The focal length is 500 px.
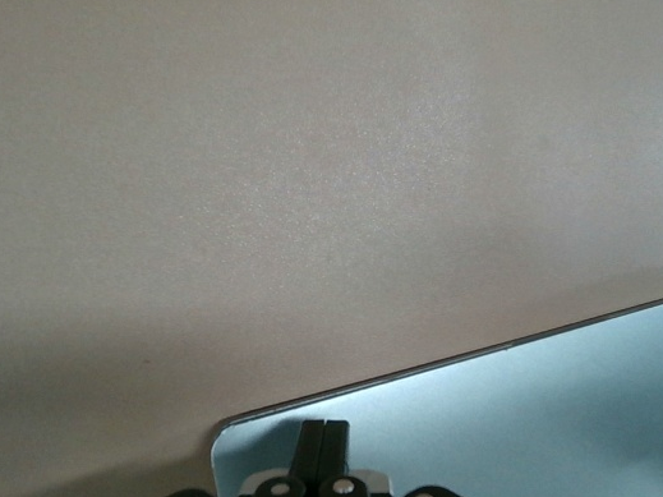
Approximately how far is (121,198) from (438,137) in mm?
126

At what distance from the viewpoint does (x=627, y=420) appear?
222mm

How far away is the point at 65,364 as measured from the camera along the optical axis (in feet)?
0.54

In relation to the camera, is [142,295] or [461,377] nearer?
[142,295]

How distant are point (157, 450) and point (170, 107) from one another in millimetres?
120

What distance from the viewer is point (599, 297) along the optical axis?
22.7 cm

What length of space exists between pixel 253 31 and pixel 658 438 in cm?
25.8

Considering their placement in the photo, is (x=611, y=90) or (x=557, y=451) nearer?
(x=557, y=451)

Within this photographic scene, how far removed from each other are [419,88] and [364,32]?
1.25 inches

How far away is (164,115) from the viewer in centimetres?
17.9

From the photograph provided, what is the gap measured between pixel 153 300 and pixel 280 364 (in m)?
0.05

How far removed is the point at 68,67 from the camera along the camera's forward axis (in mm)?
171

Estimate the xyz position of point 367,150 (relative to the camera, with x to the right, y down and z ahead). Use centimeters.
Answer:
(1.4, -3.9, 19.9)

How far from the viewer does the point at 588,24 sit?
0.768ft

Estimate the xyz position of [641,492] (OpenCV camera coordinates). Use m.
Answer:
(0.147, 0.116, 0.222)

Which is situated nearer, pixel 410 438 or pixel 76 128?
pixel 76 128

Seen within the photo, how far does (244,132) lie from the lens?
186mm

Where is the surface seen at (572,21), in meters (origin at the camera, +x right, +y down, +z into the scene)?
(0.115, -0.108, 0.231)

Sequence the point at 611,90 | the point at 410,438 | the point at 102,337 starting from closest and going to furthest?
the point at 102,337 → the point at 410,438 → the point at 611,90

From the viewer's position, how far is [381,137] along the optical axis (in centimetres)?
20.1

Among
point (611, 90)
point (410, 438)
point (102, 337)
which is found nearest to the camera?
point (102, 337)

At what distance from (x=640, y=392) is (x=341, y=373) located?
0.15 m

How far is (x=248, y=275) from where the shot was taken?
18.3 centimetres
